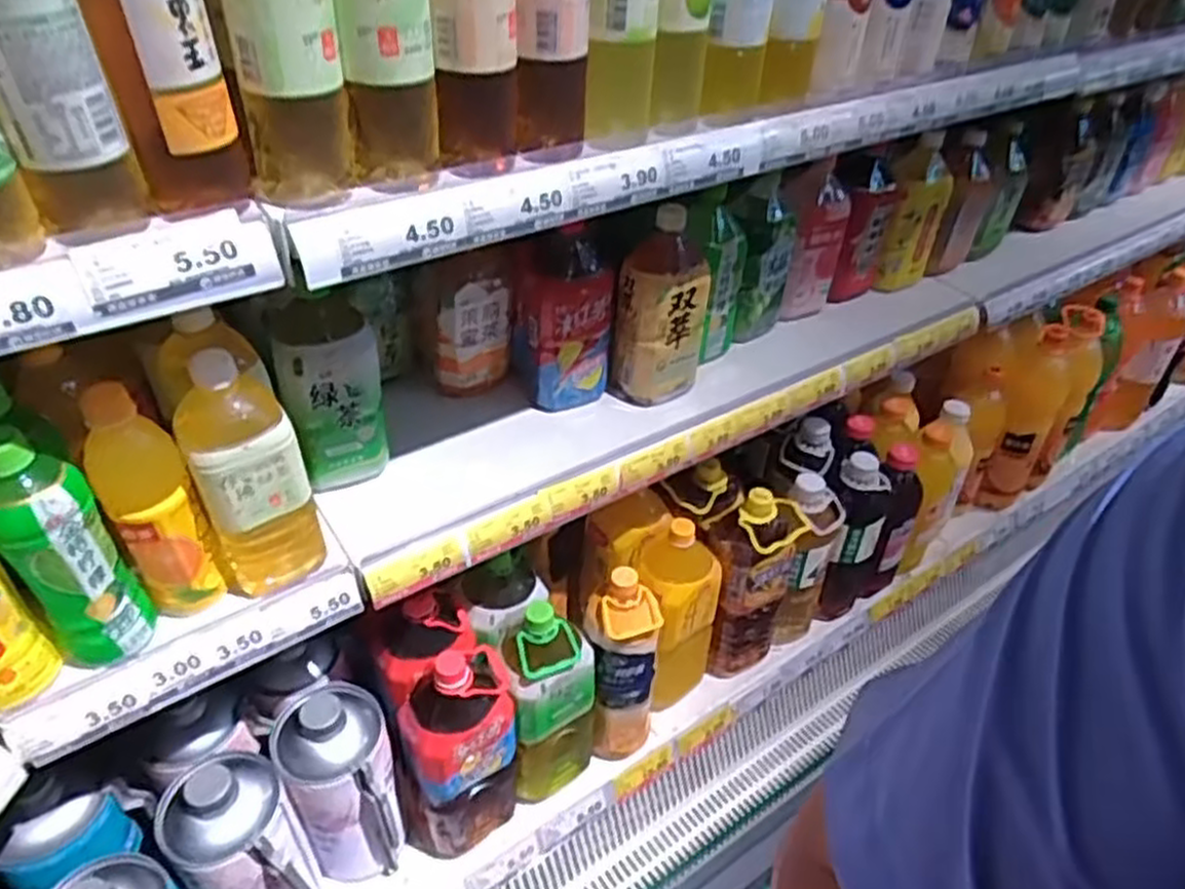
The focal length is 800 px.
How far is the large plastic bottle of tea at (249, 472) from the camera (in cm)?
63.0
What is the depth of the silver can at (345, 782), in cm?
84.6
